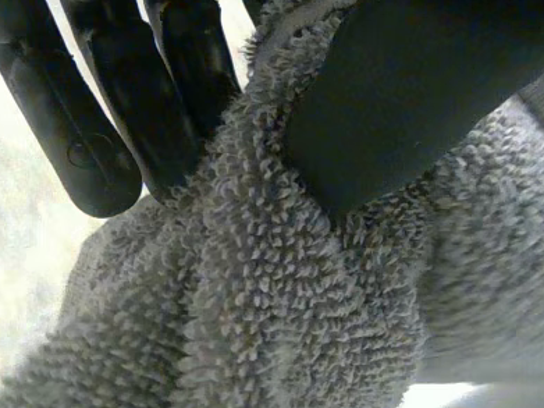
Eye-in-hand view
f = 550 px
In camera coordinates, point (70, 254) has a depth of 66.6 centimetres.
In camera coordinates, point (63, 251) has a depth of 66.3 centimetres.
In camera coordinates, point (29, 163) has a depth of 64.3 centimetres.
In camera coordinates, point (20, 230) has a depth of 64.0 centimetres.
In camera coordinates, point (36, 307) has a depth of 65.0 centimetres.
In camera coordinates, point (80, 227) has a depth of 67.0 centimetres.
